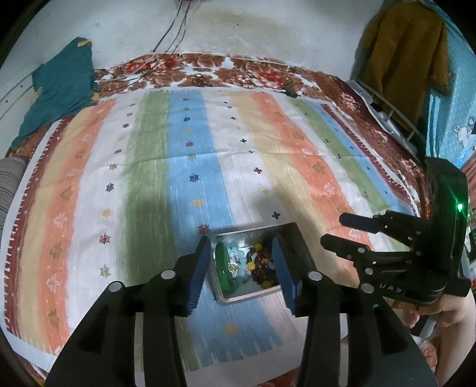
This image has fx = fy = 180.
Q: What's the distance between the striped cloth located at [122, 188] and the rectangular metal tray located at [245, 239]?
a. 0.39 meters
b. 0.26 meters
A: b
